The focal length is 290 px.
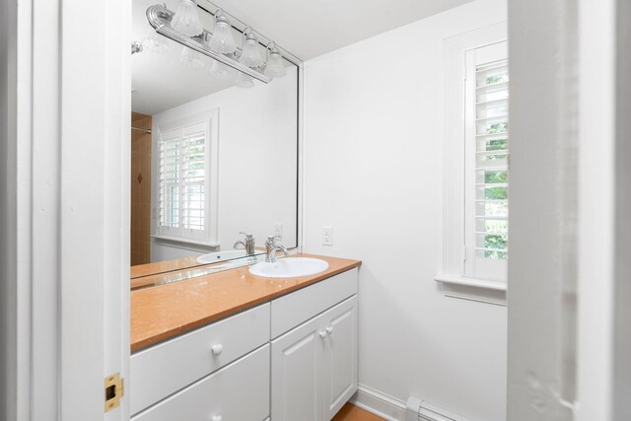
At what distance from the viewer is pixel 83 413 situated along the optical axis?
45cm

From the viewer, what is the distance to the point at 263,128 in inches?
74.9

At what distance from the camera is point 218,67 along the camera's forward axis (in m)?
1.58

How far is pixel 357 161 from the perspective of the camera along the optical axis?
5.90ft

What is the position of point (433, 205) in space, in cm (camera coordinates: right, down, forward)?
(63, -3, 154)

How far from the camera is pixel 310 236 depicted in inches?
79.8

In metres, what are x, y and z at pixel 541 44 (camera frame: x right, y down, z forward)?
(0.17, -0.13, 0.22)

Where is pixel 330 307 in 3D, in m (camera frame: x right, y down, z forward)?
(0.08, 0.51, 1.52)

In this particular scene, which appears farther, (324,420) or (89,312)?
(324,420)

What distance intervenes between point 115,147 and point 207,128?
117 centimetres

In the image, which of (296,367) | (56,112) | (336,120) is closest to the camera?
(56,112)

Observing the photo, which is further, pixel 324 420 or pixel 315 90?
pixel 315 90

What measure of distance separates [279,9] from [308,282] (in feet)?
4.63

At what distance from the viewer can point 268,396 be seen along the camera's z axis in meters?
1.14

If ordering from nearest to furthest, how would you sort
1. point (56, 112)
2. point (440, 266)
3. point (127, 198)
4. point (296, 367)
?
1. point (56, 112)
2. point (127, 198)
3. point (296, 367)
4. point (440, 266)

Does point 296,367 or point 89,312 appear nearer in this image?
point 89,312

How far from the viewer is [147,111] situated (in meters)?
1.35

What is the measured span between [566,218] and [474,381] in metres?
1.62

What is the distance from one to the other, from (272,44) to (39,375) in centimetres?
183

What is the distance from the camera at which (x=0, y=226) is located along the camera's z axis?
1.49ft

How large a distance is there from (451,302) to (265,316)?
978 mm

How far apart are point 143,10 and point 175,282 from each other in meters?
1.22

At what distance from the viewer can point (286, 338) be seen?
1.23 m
